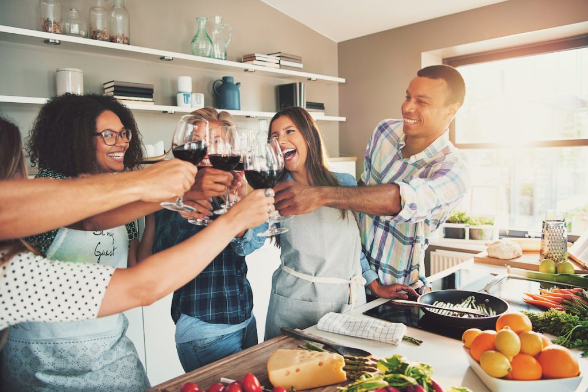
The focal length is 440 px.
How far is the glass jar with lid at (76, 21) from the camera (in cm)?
277.0
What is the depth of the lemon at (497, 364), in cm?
100.1
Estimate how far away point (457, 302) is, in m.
1.450
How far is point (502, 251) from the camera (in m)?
2.426
